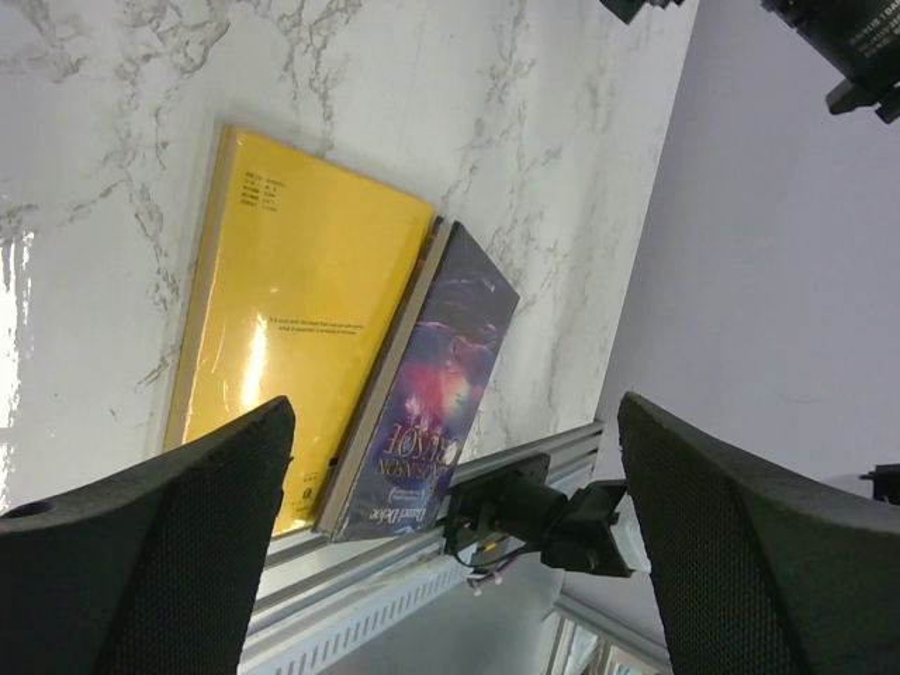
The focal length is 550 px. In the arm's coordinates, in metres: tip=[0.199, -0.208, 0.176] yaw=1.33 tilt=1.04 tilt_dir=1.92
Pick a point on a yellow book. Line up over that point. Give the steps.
Yellow book: pixel (311, 246)
Spot straight below the gripper: (141, 300)
Gap right in the image ≈ 0.084 m
Gap up in the image ≈ 0.010 m
Image right, in the arm's axes = (cos(yaw), sin(yaw)) = (cos(1.33), sin(1.33)) = (0.238, 0.971)
Image up, in the arm's axes = (-sin(yaw), cos(yaw)) = (-0.971, 0.238)
Move = gap right * image right + gap up * image up = 0.084 * (0.238, 0.971) + 0.010 * (-0.971, 0.238) = (0.010, 0.084) m
Target = tip + move = (0.199, -0.208) + (0.010, 0.084) = (0.209, -0.124) m
Length of the move = sqrt(0.010^2 + 0.084^2) = 0.085 m
Already lined up (within 0.02 m)? 0.085 >= 0.02, so no
